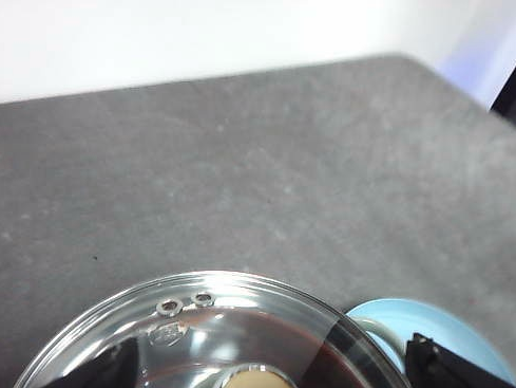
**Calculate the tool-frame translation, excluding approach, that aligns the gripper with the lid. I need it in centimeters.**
Left: 1 cm, then down: 7 cm

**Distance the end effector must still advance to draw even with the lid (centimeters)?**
8 cm

